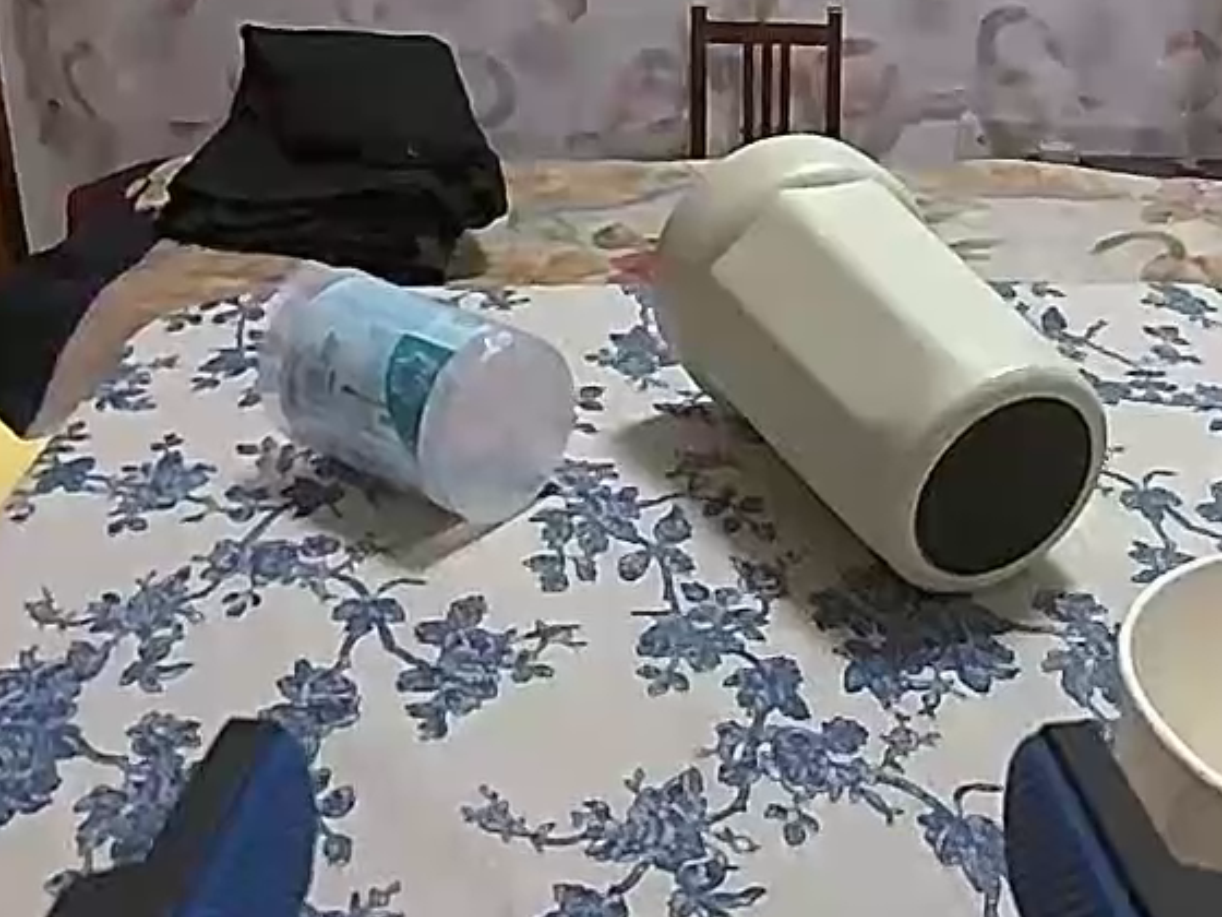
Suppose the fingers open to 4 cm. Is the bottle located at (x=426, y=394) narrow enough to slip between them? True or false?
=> False
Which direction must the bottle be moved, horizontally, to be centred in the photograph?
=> Right
